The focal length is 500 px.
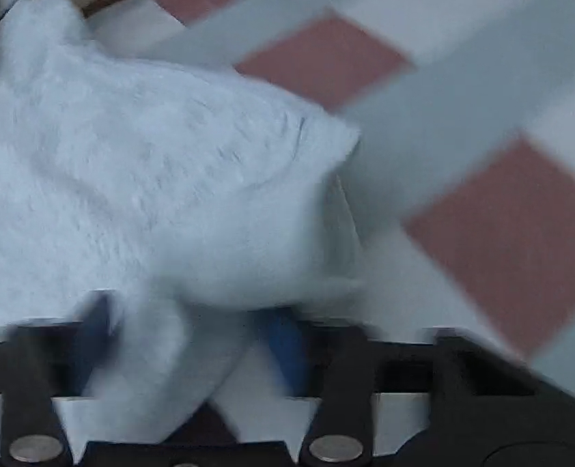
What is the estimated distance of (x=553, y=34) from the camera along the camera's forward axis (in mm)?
216

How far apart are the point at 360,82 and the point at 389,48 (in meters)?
0.028

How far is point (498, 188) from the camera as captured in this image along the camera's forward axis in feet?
0.583

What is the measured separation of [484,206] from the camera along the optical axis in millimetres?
175

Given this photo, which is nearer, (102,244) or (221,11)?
(102,244)

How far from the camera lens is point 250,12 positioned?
281 millimetres

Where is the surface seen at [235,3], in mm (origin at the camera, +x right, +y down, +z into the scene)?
(-28, -140, 291)

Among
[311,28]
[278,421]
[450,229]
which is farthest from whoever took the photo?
[311,28]

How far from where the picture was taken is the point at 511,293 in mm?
155

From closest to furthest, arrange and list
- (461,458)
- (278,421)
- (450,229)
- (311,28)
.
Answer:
1. (461,458)
2. (278,421)
3. (450,229)
4. (311,28)

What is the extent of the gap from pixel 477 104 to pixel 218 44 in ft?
0.475

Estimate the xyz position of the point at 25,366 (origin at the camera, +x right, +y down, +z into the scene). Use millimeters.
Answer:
(-41, 23, 73)

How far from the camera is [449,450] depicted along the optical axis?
0.061m

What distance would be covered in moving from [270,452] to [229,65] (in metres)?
0.225

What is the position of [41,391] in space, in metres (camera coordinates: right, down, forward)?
(-0.035, 0.024, 0.067)

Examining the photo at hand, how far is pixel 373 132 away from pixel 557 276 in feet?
0.310

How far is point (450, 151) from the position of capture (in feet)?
0.629

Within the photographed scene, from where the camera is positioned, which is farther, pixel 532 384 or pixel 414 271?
pixel 414 271

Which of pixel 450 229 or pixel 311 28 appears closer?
pixel 450 229

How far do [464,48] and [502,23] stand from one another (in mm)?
31

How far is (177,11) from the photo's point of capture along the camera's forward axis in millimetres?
303

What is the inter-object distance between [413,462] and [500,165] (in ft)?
0.492

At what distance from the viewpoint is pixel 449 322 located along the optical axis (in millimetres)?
155
